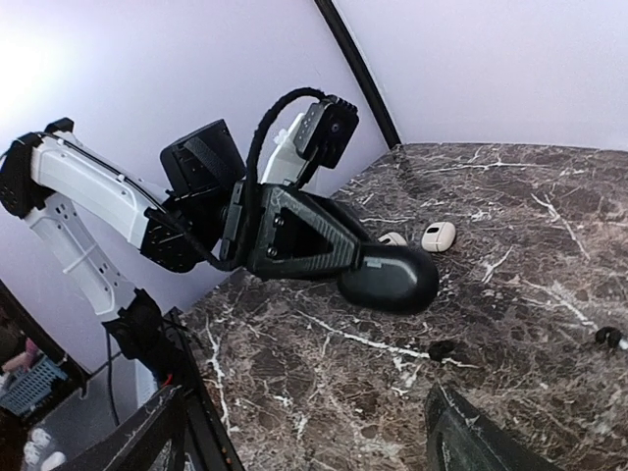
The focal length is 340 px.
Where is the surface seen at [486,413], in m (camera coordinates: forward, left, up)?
(0.236, -0.158, -0.154)

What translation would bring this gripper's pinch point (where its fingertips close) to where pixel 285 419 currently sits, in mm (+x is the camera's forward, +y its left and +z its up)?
(245, 22, -153)

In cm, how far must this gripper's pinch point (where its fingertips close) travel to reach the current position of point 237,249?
16.1

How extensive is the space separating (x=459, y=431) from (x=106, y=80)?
2.485 ft

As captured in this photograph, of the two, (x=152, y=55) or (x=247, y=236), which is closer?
(x=247, y=236)

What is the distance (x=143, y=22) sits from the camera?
1.851 feet

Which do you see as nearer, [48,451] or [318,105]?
[318,105]

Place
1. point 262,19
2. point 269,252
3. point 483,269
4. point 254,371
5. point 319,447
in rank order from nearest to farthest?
point 269,252 → point 319,447 → point 483,269 → point 254,371 → point 262,19

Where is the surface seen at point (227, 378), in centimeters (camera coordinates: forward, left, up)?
(44.0, 11.0, -20.1)

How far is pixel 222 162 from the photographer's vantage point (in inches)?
11.26

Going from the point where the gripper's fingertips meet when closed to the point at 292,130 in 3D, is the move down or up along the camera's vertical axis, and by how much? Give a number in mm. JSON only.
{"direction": "up", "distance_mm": 133}

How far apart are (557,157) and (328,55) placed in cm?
60.3

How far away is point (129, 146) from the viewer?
61.1 cm

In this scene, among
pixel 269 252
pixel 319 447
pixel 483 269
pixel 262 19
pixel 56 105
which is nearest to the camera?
pixel 269 252

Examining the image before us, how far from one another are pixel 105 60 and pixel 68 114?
135 mm

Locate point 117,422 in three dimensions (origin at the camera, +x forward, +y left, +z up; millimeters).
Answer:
(451, 319, -316)

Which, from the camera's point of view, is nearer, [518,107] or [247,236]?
[247,236]

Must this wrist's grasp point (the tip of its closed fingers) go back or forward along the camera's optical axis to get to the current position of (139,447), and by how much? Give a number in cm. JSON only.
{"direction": "back", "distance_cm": 3.1}

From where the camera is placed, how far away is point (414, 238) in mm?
500

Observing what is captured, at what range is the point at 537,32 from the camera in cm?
41.0

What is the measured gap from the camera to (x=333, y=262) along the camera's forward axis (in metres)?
0.198

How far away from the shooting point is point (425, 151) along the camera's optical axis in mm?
748

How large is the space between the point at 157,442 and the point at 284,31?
0.853 metres

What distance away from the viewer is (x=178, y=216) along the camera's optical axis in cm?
32.4

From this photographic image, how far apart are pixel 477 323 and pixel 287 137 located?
0.881 feet

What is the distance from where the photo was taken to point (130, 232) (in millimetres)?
325

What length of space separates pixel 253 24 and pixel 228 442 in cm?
82.0
